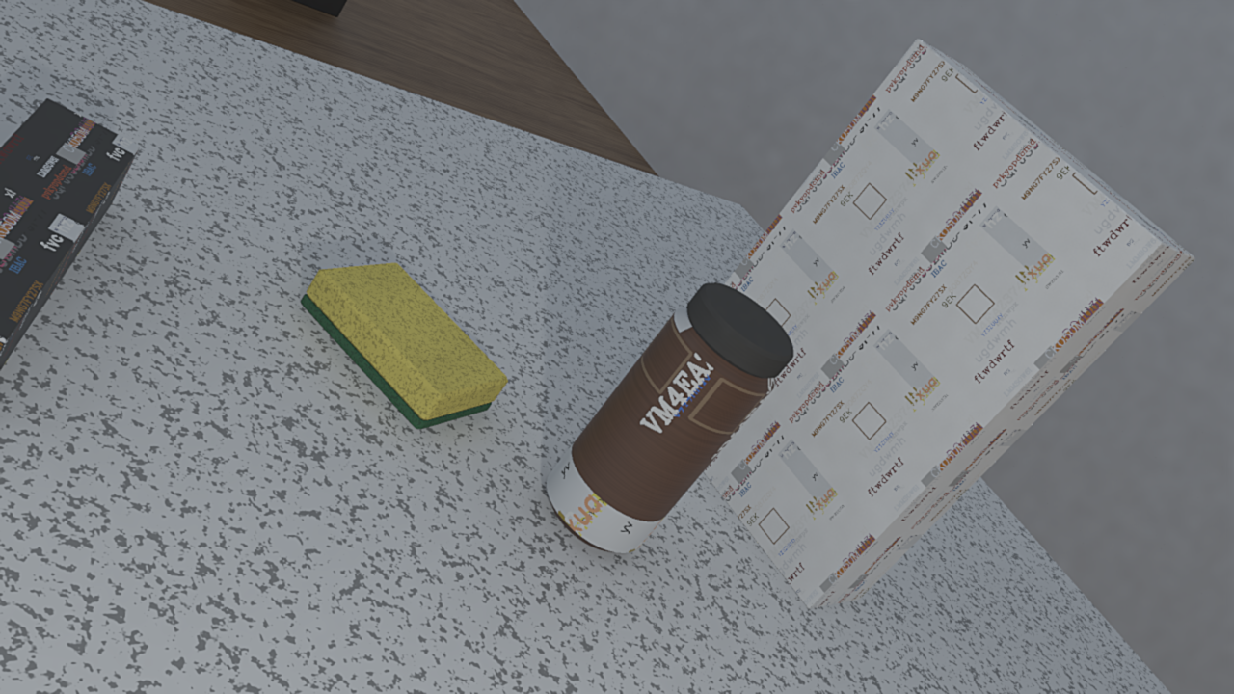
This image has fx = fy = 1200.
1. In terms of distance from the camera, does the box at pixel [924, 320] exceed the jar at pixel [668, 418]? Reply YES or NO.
YES
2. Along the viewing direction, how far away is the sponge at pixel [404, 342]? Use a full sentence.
The range from the camera to the sponge at pixel [404, 342] is 61.3 cm.
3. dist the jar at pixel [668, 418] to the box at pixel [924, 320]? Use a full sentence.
The vector from the jar at pixel [668, 418] to the box at pixel [924, 320] has a length of 17.7 cm.
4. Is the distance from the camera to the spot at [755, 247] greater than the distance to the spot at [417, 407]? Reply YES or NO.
YES
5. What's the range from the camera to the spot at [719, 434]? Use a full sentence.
The distance between the lens and the spot at [719, 434] is 57.9 cm.
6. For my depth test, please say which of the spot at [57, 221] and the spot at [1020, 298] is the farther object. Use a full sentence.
From the camera's viewpoint, the farther of the spot at [57, 221] and the spot at [1020, 298] is the spot at [1020, 298].
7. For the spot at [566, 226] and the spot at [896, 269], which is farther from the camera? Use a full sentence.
In this photo, of the spot at [566, 226] and the spot at [896, 269], the more distant one is the spot at [566, 226].
